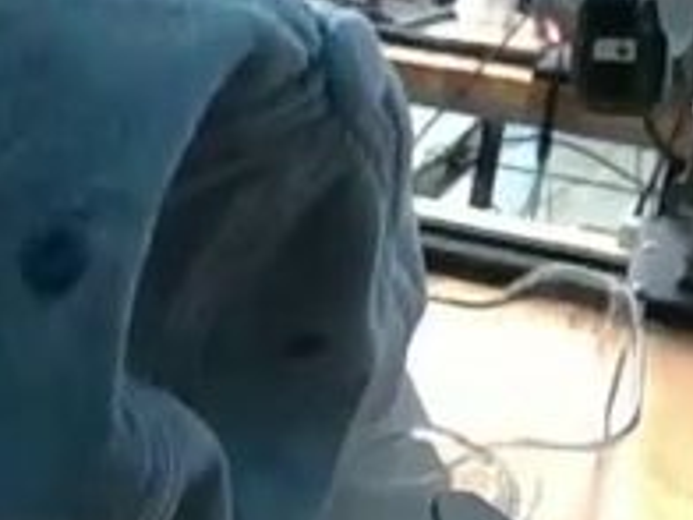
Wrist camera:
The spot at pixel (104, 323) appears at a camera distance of 147 mm.
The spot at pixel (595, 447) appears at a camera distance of 555 mm.
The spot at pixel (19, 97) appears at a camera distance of 144 mm.
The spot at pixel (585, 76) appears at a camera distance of 588 mm.
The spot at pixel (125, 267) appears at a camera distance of 148 mm.
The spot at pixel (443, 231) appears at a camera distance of 858 mm.
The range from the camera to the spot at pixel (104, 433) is 148 mm.
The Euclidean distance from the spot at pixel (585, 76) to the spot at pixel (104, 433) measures 479 mm.
